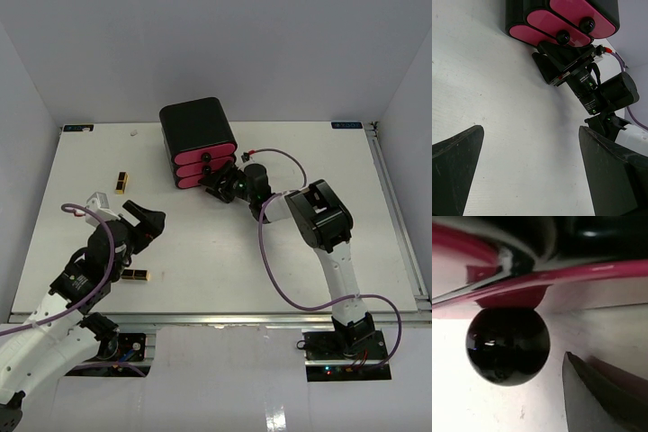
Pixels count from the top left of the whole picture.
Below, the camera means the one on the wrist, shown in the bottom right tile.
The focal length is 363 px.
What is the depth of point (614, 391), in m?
0.102
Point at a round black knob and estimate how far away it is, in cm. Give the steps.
Position in the image: (508, 347)
Endpoints: (466, 347), (549, 347)
Size in the image = 549 − 466 = 83 px
Real size ≈ 3.0 cm
Depth = focal length × real size / size in the image = 363 × 3.0 / 83 = 13.1 cm
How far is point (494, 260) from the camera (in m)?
0.061
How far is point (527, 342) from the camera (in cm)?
12.3
